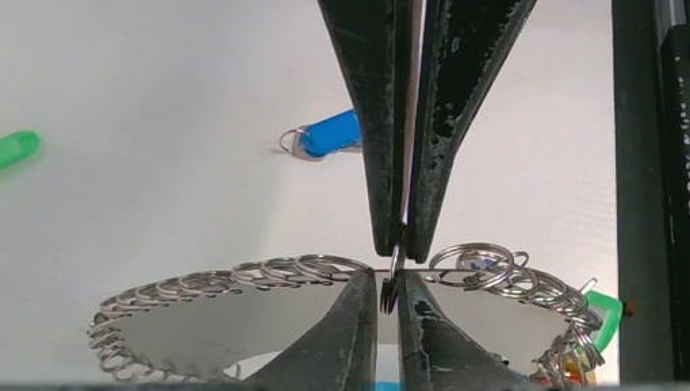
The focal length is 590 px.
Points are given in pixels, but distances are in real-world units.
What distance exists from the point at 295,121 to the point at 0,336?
0.608 feet

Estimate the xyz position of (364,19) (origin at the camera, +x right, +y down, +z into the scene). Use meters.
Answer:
(0.004, -0.030, 0.101)

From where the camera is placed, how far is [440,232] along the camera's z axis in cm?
30.8

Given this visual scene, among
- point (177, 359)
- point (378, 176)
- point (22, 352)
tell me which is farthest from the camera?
point (22, 352)

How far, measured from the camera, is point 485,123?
1.132 feet

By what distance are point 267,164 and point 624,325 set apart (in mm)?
211

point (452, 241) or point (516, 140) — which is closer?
point (452, 241)

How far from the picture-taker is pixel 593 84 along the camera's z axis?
14.12 inches

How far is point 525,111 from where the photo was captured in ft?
1.145

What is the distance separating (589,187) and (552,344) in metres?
0.174

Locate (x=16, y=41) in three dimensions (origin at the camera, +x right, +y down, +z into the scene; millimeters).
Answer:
(-209, -99, 394)

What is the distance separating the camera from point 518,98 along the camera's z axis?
354 mm

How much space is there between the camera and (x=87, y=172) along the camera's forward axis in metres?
0.337

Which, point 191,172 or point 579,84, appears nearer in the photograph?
point 191,172

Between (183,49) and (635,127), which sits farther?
(183,49)

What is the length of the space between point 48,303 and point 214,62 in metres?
0.171

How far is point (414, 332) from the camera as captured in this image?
0.322 feet

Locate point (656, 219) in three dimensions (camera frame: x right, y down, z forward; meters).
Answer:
(0.180, 0.014, 0.322)

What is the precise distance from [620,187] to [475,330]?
216mm

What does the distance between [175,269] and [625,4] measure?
358 mm

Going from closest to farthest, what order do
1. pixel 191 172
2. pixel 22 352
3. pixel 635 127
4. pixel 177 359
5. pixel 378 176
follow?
pixel 378 176, pixel 177 359, pixel 22 352, pixel 191 172, pixel 635 127

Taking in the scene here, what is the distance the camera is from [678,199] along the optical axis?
0.318 meters

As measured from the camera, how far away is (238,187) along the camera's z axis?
0.328 metres
